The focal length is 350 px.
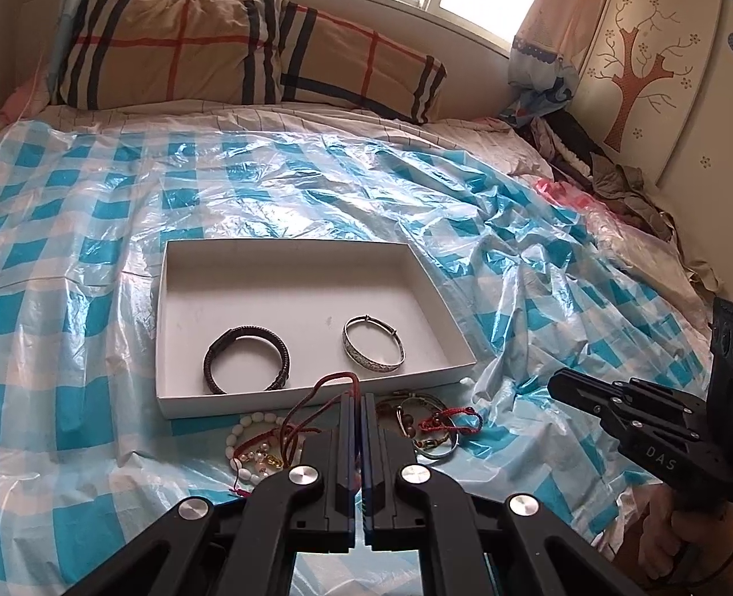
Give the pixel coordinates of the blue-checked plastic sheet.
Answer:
[38,316]

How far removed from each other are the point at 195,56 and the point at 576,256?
997 millimetres

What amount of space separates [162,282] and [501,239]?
54.1 cm

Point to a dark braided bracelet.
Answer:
(246, 359)

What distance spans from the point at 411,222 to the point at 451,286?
16.0cm

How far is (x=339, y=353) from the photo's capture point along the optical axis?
33.5 centimetres

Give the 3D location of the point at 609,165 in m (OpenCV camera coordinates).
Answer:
(1.001, -0.555, 1.118)

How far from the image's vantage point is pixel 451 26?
1.022 metres

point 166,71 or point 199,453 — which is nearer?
point 199,453

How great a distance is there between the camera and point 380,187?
0.642 metres

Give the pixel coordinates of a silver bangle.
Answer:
(373,351)

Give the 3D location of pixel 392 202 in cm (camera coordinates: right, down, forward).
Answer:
(4.5, -16.4, 59.0)

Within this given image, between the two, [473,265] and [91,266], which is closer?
[91,266]

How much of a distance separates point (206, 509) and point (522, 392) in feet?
1.246

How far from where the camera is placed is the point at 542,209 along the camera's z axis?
0.702 meters

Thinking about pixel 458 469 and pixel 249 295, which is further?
pixel 249 295

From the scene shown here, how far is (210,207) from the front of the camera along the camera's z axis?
44.8 cm

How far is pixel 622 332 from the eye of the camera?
19.53 inches

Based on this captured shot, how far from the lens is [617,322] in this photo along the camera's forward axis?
513 mm

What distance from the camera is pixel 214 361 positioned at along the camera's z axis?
0.928 feet
